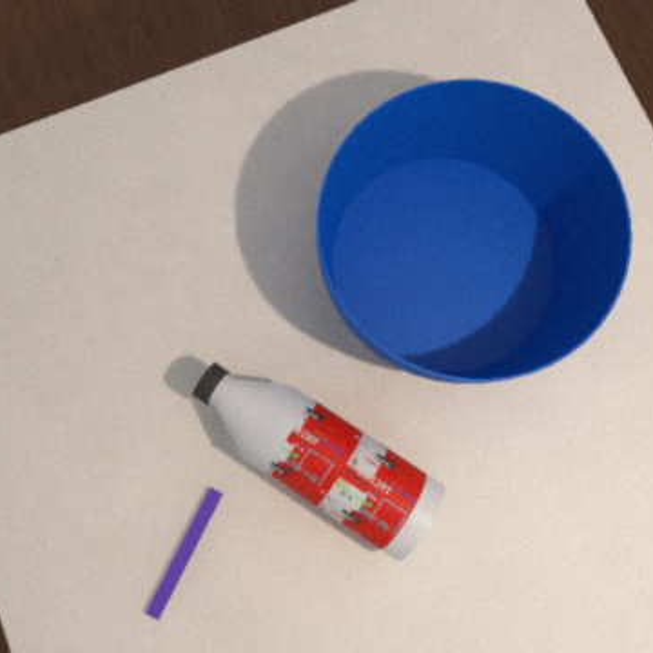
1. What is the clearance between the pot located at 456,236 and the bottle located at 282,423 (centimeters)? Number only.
5.2
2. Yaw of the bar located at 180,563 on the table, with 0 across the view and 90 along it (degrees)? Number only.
64
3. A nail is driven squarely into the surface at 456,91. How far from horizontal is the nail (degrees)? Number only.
2
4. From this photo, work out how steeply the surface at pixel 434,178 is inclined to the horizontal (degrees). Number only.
0
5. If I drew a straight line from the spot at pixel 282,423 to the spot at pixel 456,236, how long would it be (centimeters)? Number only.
21.5
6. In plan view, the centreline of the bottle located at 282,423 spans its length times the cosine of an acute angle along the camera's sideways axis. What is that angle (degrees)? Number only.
33
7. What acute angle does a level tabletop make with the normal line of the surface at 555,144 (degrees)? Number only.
4
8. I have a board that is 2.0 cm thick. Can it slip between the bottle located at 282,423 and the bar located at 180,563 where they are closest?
yes
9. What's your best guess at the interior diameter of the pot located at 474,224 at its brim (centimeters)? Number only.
20.6
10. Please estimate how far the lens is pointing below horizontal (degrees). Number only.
80
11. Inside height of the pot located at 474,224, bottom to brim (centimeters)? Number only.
9.7
